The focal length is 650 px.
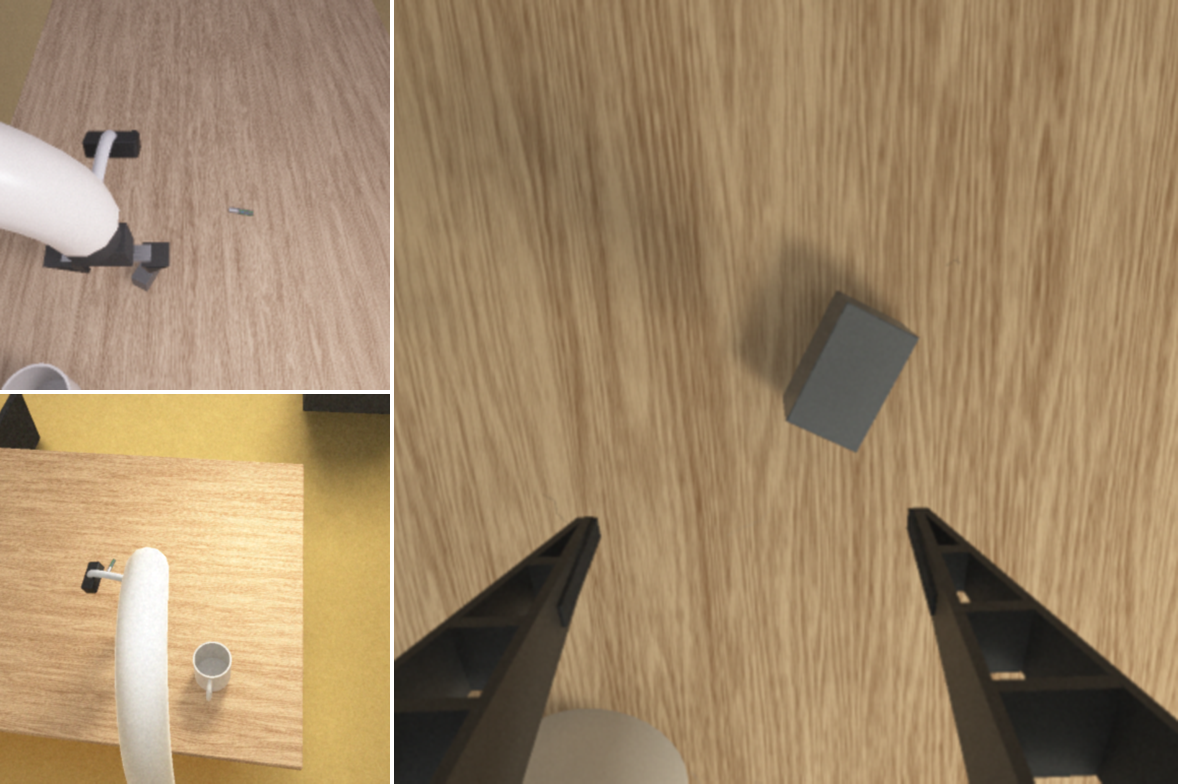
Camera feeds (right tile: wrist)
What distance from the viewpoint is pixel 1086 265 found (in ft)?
0.768

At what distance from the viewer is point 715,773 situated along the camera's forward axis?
29.2 centimetres

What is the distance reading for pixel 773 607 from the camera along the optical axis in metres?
0.269

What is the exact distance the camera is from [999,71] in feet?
0.704

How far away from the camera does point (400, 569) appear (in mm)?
257

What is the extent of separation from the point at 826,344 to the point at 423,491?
0.164 metres

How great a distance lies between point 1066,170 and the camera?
0.736ft

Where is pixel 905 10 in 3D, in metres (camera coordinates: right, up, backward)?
(0.038, 0.123, -0.208)

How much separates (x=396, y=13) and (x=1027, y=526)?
28.5 centimetres

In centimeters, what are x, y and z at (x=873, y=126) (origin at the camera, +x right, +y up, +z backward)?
(3.0, 8.9, -21.8)

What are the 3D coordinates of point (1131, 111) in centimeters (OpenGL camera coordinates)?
(11.9, 9.6, -22.0)

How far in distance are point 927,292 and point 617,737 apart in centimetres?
21.8

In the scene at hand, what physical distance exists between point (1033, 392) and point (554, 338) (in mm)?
179

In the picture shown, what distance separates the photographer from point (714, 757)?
0.290 meters

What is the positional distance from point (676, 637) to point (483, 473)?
102mm

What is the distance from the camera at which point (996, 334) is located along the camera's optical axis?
240mm

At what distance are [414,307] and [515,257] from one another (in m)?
0.040

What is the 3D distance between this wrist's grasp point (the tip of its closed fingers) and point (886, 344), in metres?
0.075

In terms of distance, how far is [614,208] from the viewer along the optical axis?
0.222m
